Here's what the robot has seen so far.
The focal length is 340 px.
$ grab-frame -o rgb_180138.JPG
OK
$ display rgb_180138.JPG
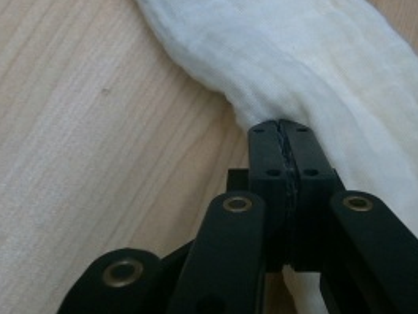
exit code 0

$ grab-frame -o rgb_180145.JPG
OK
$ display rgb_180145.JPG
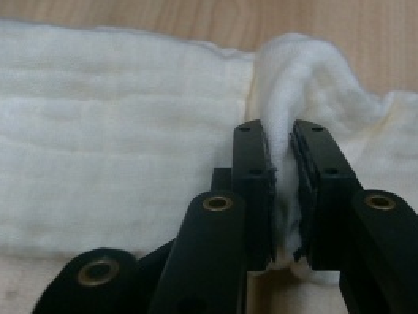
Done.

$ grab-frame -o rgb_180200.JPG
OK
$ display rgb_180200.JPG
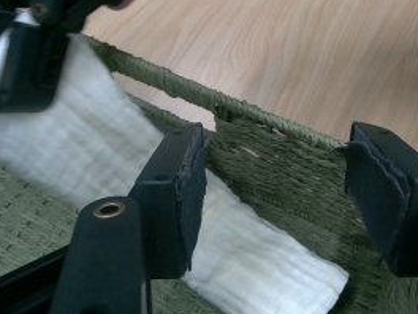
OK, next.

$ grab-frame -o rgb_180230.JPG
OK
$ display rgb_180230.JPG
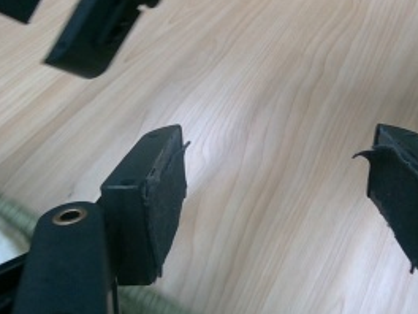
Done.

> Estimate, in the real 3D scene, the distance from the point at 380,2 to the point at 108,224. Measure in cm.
about 47.7 centimeters
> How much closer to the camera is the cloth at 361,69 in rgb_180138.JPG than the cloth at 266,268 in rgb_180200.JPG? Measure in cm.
11.4 centimeters
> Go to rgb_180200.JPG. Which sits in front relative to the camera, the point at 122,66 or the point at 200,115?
the point at 122,66
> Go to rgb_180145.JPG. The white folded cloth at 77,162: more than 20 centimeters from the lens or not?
nope
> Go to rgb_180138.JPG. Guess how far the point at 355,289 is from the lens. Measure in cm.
about 6.7 centimeters
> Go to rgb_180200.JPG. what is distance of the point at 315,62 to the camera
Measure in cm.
about 35.0 centimeters
